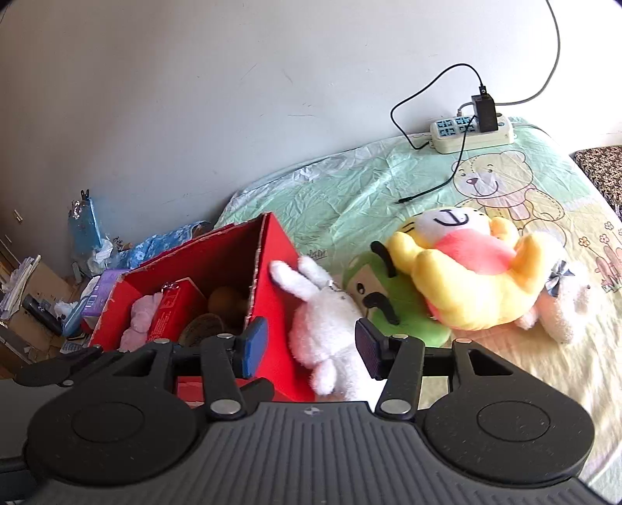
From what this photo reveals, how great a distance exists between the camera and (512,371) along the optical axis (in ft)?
0.202

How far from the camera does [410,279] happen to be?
0.819 ft

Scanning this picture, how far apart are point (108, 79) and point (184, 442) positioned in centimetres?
86.7

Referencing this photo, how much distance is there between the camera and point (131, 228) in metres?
0.908

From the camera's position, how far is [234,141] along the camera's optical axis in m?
0.650

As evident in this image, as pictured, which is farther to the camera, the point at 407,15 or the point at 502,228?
the point at 407,15

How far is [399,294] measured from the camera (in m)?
0.244

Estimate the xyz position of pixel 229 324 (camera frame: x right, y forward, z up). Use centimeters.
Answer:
(-10.5, 34.9, -9.2)

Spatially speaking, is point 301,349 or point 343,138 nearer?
point 301,349

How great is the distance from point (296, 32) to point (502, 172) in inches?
18.15

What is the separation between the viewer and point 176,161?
705 mm

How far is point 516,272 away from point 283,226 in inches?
16.16

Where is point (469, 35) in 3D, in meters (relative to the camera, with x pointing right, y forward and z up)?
(0.312, 0.390, 0.429)

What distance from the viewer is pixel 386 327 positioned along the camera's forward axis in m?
0.241

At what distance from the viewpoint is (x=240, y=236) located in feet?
1.117

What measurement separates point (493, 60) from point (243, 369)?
2.197ft

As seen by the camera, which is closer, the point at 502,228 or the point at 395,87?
the point at 502,228
